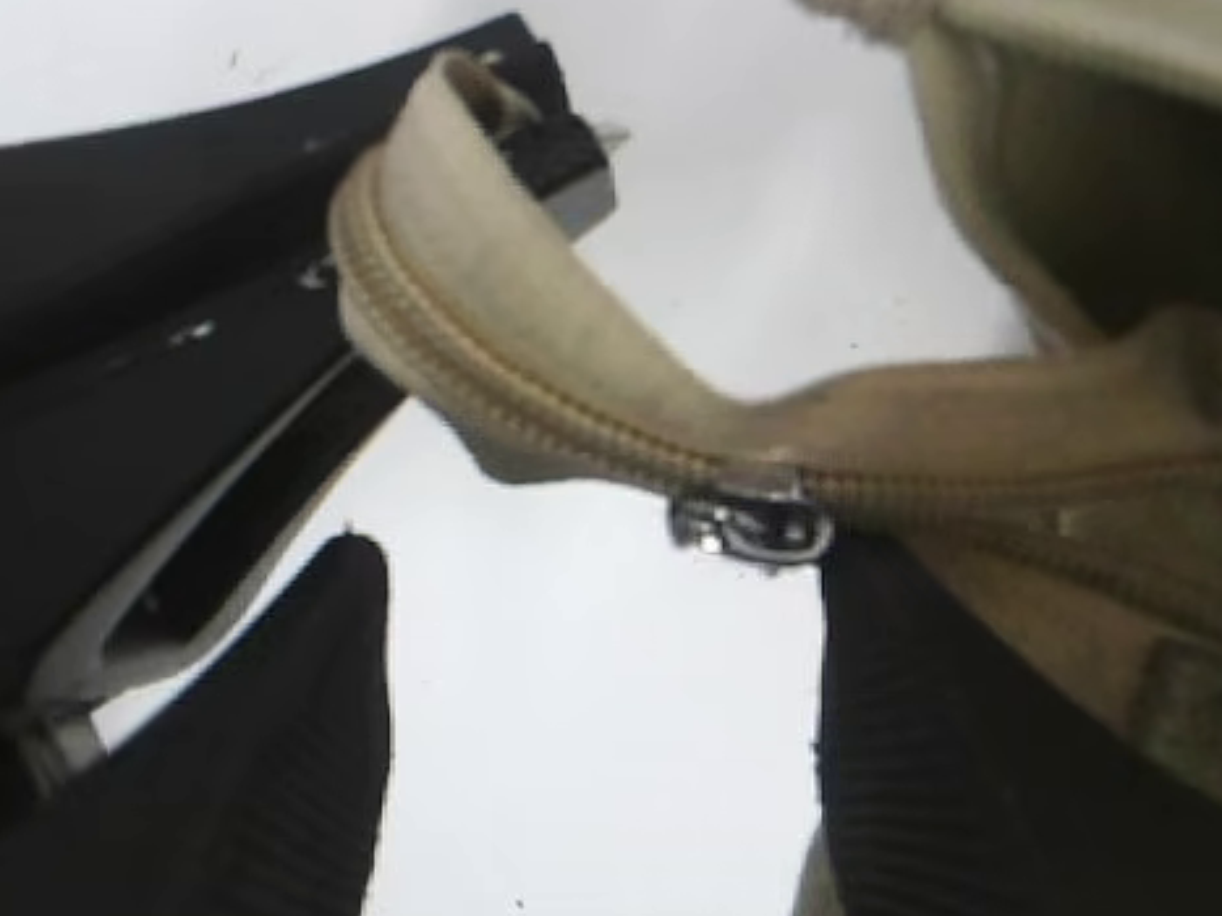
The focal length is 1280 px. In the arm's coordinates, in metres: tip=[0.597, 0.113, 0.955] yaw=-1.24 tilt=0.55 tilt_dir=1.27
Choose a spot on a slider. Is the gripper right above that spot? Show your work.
Slider: pixel (752, 524)
Spot straight below the gripper: (951, 393)
Error right in the picture ≈ 0.017 m (measured in the arm's xy plane; from this camera angle, the point appears left of the landing spot)
Error up in the picture ≈ 0.013 m (measured in the arm's xy plane; from this camera angle, the point appears below the landing spot)
Picture right, in the arm's axes = (cos(yaw), sin(yaw)) = (cos(-1.24), sin(-1.24)) = (0.325, -0.946)
Picture up, in the arm's axes = (-sin(yaw), cos(yaw)) = (0.946, 0.325)
Move = error right × picture right + error up × picture up = 0.017 × (0.325, -0.946) + 0.013 × (0.946, 0.325) = (0.018, -0.012) m
Target = tip + move = (0.597, 0.113) + (0.018, -0.012) = (0.615, 0.101) m
Length of the move = √(0.018² + (-0.012)²) = 0.022 m
Lined up (within 0.02 m)? 0.022 ≥ 0.02, so no
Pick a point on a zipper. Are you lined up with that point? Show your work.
Zipper: pixel (561, 396)
Spot straight below the gripper: (951, 393)
Error right in the picture ≈ 0.003 m
Error up in the picture ≈ 0.024 m
Picture right, in the arm's axes = (cos(yaw), sin(yaw)) = (cos(-1.24), sin(-1.24)) = (0.325, -0.946)
Picture up, in the arm's axes = (-sin(yaw), cos(yaw)) = (0.946, 0.325)
Move = error right × picture right + error up × picture up = 0.003 × (0.325, -0.946) + 0.024 × (0.946, 0.325) = (0.024, 0.005) m
Target = tip + move = (0.597, 0.113) + (0.024, 0.005) = (0.621, 0.118) m
Length of the move = √(0.024² + 0.005²) = 0.025 m
Lined up (within 0.02 m)? 0.025 ≥ 0.02, so no
